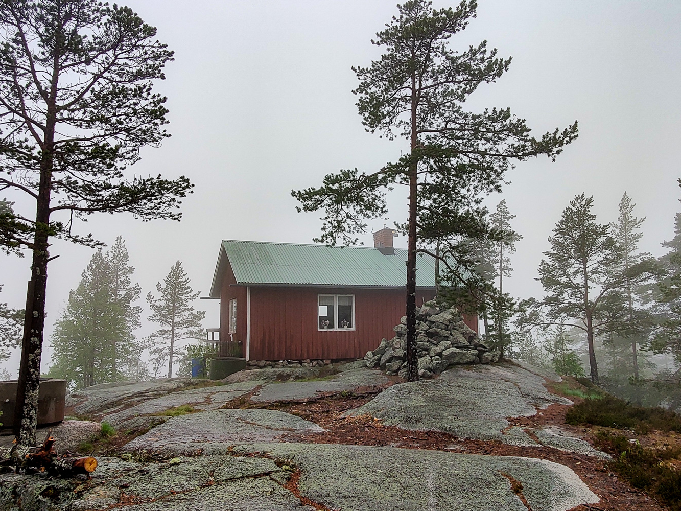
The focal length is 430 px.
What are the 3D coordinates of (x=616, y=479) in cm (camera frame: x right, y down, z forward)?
(326, 265, 520)

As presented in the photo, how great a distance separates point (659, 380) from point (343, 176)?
55.3 ft

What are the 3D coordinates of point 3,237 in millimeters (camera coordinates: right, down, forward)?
(-4492, -241, 5616)

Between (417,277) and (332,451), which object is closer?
(332,451)

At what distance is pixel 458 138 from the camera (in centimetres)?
1125

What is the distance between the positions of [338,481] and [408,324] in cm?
702

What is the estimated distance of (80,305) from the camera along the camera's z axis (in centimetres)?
2722

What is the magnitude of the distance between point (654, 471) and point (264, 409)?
657 cm

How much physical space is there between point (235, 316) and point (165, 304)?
1887 cm

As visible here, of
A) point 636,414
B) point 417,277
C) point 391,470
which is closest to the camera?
point 391,470

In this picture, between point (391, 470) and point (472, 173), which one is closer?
point (391, 470)

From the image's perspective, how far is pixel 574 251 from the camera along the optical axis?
19.4 meters

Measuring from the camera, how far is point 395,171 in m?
10.2

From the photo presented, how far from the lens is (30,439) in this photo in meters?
5.95

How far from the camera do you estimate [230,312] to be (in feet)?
61.4

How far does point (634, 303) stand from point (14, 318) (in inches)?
1766

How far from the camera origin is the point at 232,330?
1809 centimetres

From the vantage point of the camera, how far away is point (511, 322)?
1899 cm

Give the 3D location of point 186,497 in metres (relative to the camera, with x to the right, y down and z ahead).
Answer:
(-1.36, 2.13, 3.75)

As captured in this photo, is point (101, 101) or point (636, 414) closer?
point (101, 101)

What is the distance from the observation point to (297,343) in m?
16.8

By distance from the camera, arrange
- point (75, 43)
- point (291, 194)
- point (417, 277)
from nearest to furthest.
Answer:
point (75, 43) < point (291, 194) < point (417, 277)

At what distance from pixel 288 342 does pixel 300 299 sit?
1.74 meters
